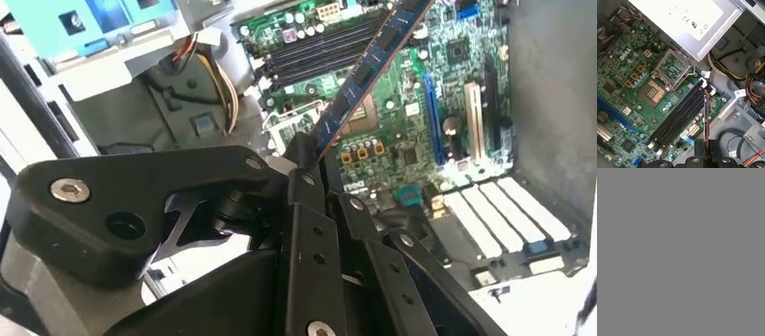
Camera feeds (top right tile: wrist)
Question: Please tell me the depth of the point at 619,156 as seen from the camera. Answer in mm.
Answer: 403 mm

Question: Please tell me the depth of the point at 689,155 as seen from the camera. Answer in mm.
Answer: 407 mm

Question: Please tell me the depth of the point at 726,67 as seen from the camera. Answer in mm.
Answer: 385 mm

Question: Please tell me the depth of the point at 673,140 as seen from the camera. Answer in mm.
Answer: 391 mm

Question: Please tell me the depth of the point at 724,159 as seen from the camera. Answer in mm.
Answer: 121 mm

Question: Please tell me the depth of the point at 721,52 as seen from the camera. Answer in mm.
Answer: 384 mm

